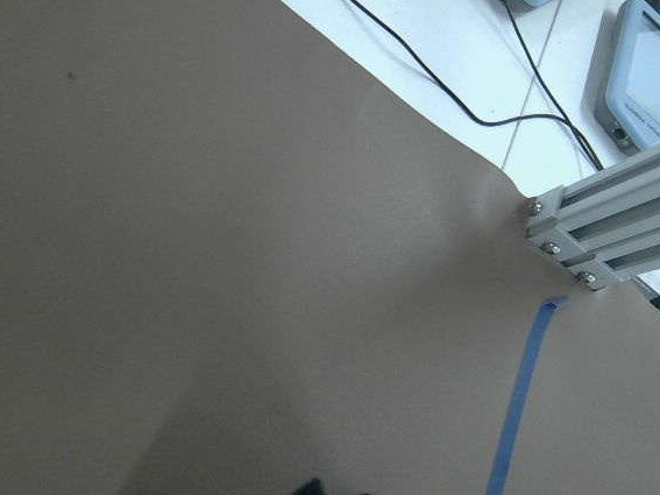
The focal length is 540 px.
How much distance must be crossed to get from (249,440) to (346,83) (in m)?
0.198

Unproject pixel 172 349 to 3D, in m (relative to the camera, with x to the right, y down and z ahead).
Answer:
(-0.065, 0.042, 0.221)

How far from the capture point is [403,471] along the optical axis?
9.97 inches

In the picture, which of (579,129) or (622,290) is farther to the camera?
(579,129)

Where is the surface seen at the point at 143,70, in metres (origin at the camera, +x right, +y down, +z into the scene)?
(-0.087, -0.083, 0.253)

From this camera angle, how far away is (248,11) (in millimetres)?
292

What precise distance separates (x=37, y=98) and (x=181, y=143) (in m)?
0.061

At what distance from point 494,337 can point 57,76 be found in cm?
25.4

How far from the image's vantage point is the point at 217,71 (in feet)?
0.890

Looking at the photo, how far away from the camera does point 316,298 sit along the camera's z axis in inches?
10.21

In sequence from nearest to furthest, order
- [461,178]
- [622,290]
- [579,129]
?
[461,178] < [622,290] < [579,129]

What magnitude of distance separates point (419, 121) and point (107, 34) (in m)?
0.176

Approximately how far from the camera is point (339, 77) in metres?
0.308

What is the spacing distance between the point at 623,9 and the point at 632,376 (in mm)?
527

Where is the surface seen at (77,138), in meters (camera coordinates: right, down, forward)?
(-0.107, -0.046, 0.229)

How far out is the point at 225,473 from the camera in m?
0.216

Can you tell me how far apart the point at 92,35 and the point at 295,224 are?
4.96 inches

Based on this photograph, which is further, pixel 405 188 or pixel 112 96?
pixel 405 188

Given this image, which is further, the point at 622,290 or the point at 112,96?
the point at 622,290

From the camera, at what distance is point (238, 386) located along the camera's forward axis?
0.229 metres

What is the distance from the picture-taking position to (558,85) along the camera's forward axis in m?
0.599

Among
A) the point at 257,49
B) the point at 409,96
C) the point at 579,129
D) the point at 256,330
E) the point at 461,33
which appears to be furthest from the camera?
the point at 579,129

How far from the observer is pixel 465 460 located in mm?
271
